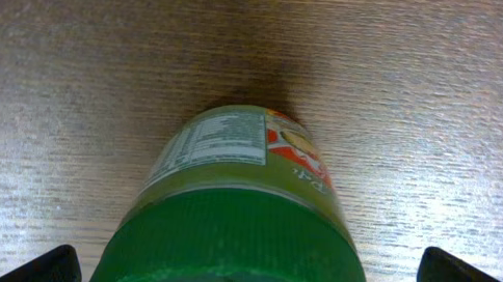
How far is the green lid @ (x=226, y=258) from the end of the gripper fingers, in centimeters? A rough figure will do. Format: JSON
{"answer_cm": 4}

